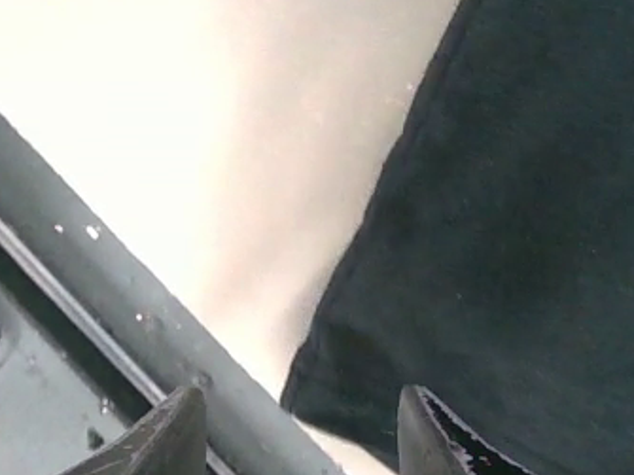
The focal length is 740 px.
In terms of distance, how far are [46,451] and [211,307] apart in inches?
2.89

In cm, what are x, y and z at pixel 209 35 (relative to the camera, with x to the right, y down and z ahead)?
(-2.4, -4.5, 17.1)

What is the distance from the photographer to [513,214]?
0.154 meters

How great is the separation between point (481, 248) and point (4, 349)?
0.447 ft

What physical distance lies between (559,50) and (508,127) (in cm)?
1.7

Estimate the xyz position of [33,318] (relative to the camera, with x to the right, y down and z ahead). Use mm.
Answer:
(-79, 23, 206)

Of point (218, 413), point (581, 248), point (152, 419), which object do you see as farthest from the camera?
point (218, 413)

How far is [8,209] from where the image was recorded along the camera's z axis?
0.719 feet

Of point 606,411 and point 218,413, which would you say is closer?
point 606,411

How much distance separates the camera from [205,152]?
17.7 cm

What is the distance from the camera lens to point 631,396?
0.153m

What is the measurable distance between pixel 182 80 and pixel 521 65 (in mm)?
76

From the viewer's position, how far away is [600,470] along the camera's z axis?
15.8 cm

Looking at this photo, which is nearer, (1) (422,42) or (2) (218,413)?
(1) (422,42)

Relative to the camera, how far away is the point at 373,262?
16.7 centimetres

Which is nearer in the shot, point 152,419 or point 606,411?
point 152,419

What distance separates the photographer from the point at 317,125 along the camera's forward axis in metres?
0.167

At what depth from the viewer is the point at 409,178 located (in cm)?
16.0

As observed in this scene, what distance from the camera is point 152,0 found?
174 mm

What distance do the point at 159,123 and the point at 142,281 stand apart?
0.165 ft

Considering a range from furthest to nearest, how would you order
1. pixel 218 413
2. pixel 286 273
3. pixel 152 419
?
1. pixel 218 413
2. pixel 286 273
3. pixel 152 419

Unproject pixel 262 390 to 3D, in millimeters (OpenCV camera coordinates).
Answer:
(-15, 43, 204)

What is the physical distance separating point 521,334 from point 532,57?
0.057 meters
